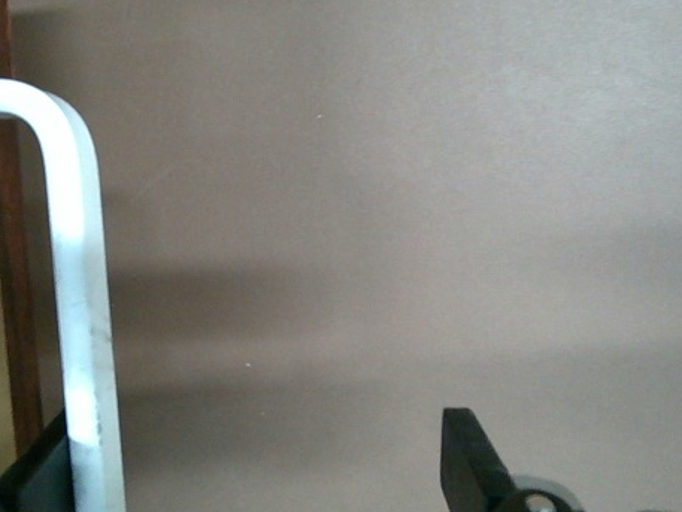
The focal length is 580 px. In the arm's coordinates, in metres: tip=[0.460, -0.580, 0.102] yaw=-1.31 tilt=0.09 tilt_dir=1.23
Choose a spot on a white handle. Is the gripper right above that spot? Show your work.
White handle: pixel (61, 133)
Going straight down, the gripper lands at: (304, 344)
Offset right in the image ~ -0.038 m
Offset up in the image ~ 0.084 m
Image right, in the arm's axes = (cos(yaw), sin(yaw)) = (cos(-1.31), sin(-1.31)) = (0.258, -0.966)
Image up, in the arm's axes = (-sin(yaw), cos(yaw)) = (0.966, 0.258)
Move = offset right * image right + offset up * image up = -0.038 * (0.258, -0.966) + 0.084 * (0.966, 0.258) = (0.071, 0.058) m
Target = tip + move = (0.460, -0.580) + (0.071, 0.058) = (0.531, -0.522) m
Distance to move = sqrt(0.071**2 + 0.058**2) = 0.092 m
Lined up (within 0.02 m)? 0.092 >= 0.02, so no
